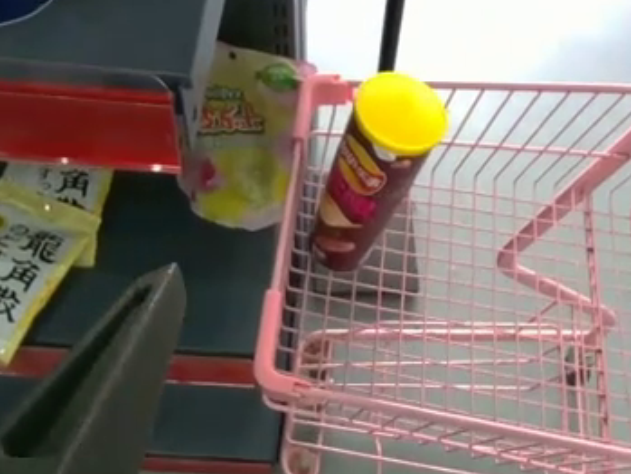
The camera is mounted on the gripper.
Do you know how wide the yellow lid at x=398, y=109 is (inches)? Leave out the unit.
2.7
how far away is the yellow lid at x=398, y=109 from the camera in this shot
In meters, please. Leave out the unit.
0.422
